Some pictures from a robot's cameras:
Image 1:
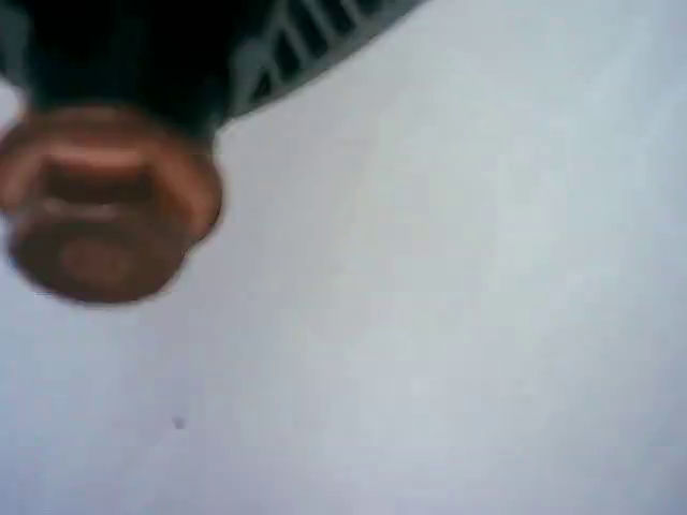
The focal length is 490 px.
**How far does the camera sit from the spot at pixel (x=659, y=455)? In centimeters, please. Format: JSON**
{"value_cm": 21.0}

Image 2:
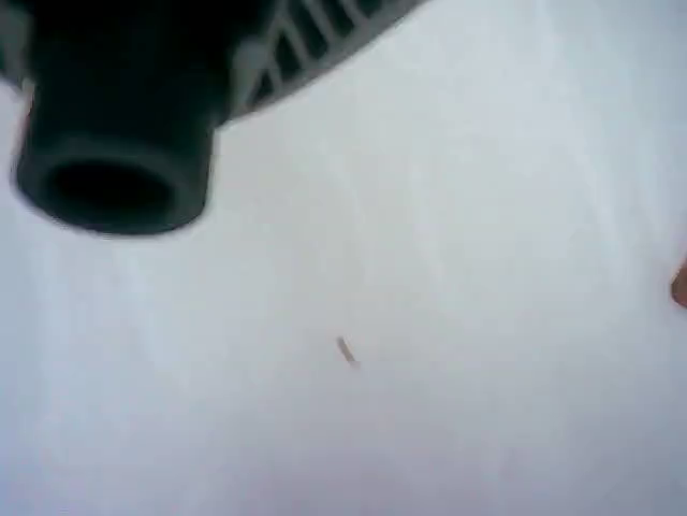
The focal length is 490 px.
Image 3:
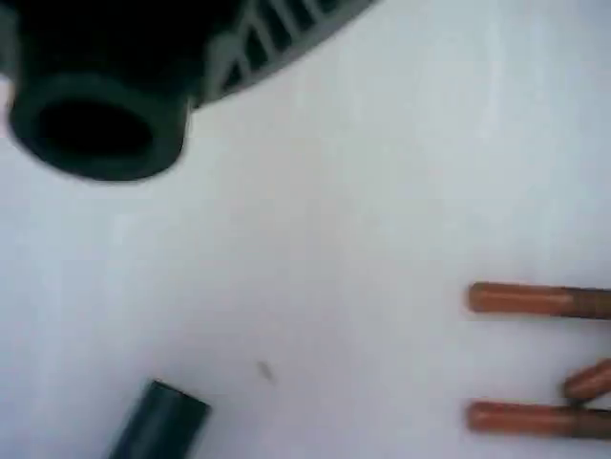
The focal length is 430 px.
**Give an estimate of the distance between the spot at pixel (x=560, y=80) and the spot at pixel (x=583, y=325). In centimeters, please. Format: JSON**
{"value_cm": 13.0}

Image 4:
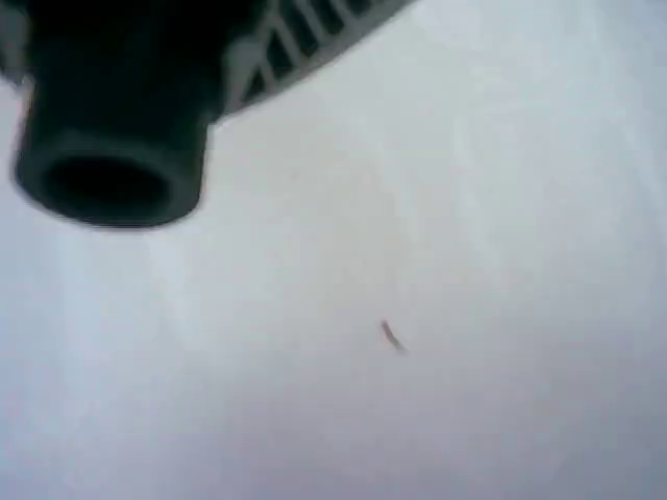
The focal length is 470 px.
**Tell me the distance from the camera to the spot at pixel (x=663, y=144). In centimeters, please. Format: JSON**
{"value_cm": 18.3}

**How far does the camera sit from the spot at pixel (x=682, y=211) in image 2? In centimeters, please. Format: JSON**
{"value_cm": 20.7}

